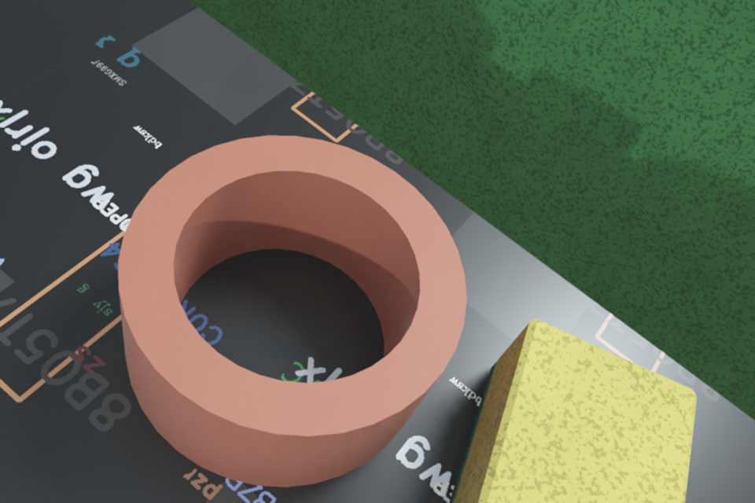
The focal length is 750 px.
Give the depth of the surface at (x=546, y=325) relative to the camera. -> Estimated at 25.1 centimeters.
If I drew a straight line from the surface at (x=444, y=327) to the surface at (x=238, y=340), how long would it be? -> Approximately 7.8 centimeters.
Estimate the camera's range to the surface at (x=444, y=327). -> About 23.1 centimeters.
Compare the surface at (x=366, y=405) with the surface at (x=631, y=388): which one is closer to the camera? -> That would be the surface at (x=366, y=405).
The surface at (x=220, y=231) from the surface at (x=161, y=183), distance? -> Approximately 3.3 centimeters.
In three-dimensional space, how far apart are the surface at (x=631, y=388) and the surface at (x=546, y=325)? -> They're about 3.3 centimeters apart.
